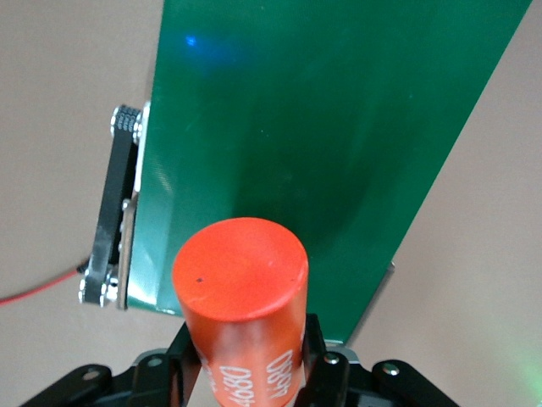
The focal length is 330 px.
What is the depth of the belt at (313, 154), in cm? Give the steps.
Real span ≈ 14.5 cm
Edges: (148, 132), (439, 172)
Span in pixels = √((439 - 148)² + (172 - 132)²) = 294 px
Depth = focal length · real span / span in pixels = 330 · 14.5 / 294 = 16.3 cm
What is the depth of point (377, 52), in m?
0.142
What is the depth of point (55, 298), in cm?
29.0
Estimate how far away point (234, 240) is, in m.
0.121
